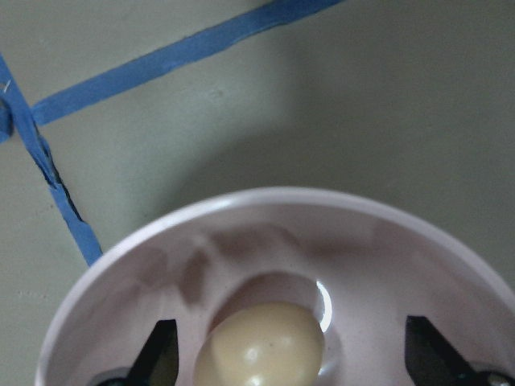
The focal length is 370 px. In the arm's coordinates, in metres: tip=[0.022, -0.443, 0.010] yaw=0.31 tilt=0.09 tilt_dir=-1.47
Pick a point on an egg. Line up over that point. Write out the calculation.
Egg: at (267, 345)
Where the gripper would land: (288, 328)
Offset right in the image ≈ -0.010 m
Offset up in the image ≈ 0.005 m (as if seen from straight overhead; perspective puts the point's pixel below the landing spot)
Image right, in the arm's axes = (cos(yaw), sin(yaw)) = (cos(0.31), sin(0.31)) = (0.952, 0.305)
Image up, in the arm's axes = (-sin(yaw), cos(yaw)) = (-0.305, 0.952)
Move = offset right × image right + offset up × image up = -0.010 × (0.952, 0.305) + 0.005 × (-0.305, 0.952) = (-0.011, 0.002) m
Goal = tip + move = (0.022, -0.443) + (-0.011, 0.002) = (0.011, -0.441) m
Distance to move = √((-0.011)² + 0.002²) = 0.011 m
Lined up to begin with (within 0.02 m)? 0.011 < 0.02, so yes
